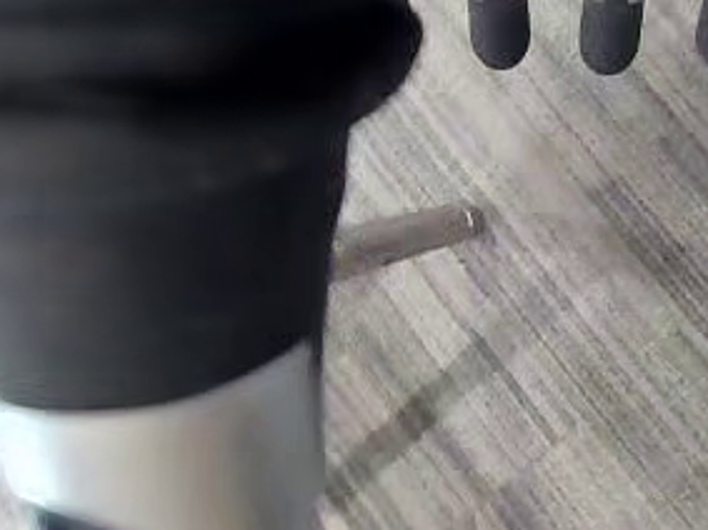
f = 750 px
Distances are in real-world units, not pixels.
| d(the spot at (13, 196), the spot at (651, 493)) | 63.8cm. |
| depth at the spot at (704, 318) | 55.9cm. |
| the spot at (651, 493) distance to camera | 61.3cm. |
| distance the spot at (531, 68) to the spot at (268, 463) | 53.5cm. |
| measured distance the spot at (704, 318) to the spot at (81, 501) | 54.8cm. |
